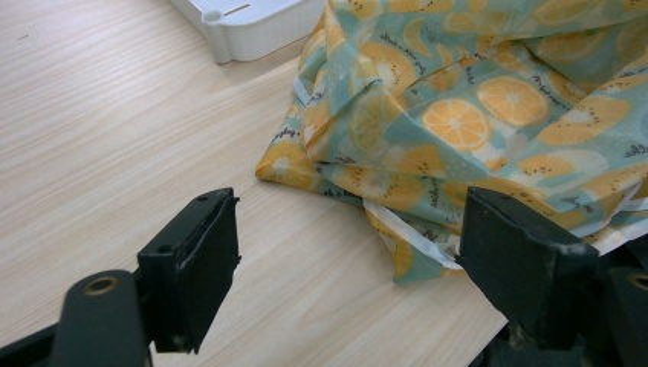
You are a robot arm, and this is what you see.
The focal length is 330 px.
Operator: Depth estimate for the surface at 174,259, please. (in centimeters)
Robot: The surface at 174,259 sits about 6.6 cm away.
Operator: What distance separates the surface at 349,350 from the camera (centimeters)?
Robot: 16.2 cm.
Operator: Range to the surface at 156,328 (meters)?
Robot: That's 0.069 m.
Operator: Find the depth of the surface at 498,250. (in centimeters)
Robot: It's about 8.0 cm away.
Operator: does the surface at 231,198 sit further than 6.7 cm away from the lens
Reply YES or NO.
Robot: YES.
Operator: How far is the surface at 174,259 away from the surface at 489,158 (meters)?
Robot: approx 0.216 m
